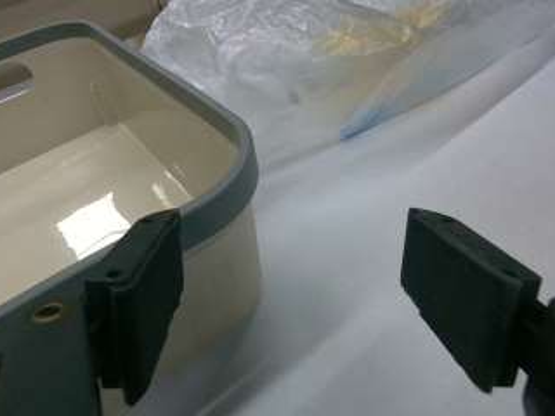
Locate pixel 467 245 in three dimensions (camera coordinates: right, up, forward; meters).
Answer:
(0.039, -0.008, 0.079)

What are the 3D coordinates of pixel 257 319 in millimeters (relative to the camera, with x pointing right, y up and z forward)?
(-10, -56, 189)

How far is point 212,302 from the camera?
15.5 cm

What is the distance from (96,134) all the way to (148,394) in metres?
0.240

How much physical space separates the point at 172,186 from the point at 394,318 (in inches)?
6.57

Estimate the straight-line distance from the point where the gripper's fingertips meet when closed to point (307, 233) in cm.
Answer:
11.1

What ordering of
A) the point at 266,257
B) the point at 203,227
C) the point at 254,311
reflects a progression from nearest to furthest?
the point at 203,227 < the point at 254,311 < the point at 266,257

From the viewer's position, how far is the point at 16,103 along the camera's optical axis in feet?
0.953

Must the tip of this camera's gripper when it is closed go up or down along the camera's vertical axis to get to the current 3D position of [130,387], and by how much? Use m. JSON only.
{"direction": "down", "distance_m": 0.027}

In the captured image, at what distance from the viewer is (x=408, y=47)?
0.825ft

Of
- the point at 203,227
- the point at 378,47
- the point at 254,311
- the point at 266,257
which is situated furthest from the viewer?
the point at 378,47

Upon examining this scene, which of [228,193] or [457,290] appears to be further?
[228,193]

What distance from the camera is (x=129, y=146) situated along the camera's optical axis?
1.002 feet

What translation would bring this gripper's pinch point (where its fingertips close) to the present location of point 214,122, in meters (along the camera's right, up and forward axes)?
(-0.033, 0.045, 0.050)

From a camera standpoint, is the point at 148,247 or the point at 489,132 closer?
the point at 148,247

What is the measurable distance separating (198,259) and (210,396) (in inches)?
2.87

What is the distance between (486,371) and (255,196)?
190 millimetres

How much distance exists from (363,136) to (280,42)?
91mm

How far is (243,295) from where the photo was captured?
0.173 metres

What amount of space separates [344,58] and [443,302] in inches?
7.51

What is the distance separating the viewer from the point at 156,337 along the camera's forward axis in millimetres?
78

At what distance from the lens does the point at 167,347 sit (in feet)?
0.522

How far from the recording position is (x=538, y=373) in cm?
6.3

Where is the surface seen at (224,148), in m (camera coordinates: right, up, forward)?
(-0.024, 0.026, 0.166)

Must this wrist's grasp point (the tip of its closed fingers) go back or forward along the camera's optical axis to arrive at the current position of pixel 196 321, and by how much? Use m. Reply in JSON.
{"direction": "forward", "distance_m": 0.044}

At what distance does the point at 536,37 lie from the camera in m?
0.344

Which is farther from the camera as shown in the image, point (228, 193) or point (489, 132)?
point (489, 132)
